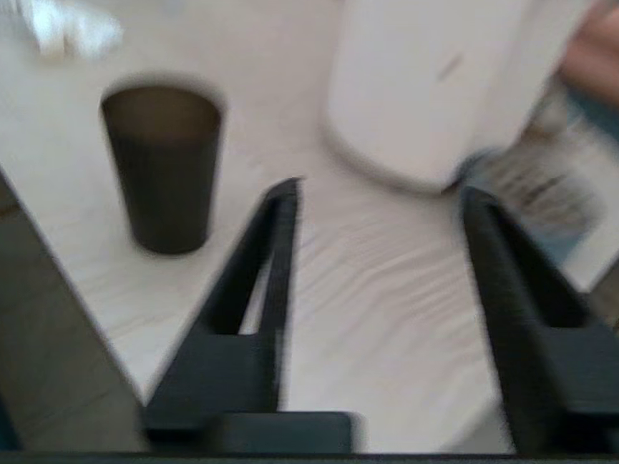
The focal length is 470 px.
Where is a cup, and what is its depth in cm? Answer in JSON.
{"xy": [163, 166], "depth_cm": 30.9}
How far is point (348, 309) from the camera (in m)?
0.36
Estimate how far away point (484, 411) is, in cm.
31.6
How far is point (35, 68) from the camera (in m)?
0.55
